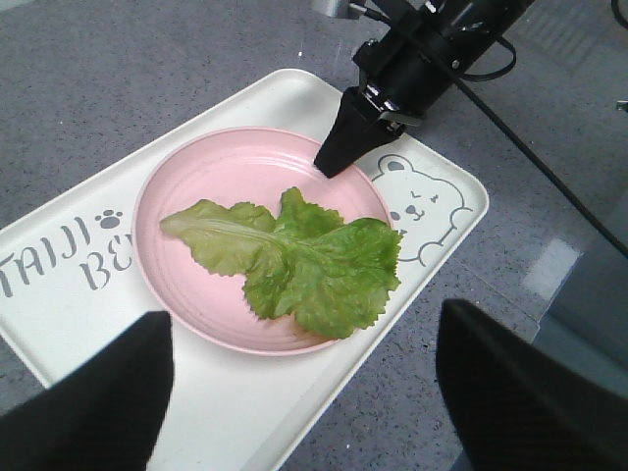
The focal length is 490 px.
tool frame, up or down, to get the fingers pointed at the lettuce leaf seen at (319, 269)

down

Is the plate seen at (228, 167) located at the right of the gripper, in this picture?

nope

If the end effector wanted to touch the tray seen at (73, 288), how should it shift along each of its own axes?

left: 166 millimeters / down: 111 millimeters / forward: 217 millimeters

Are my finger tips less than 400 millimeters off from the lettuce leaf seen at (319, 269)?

yep

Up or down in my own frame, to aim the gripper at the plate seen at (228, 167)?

down

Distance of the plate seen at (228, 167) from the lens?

about 449 millimeters

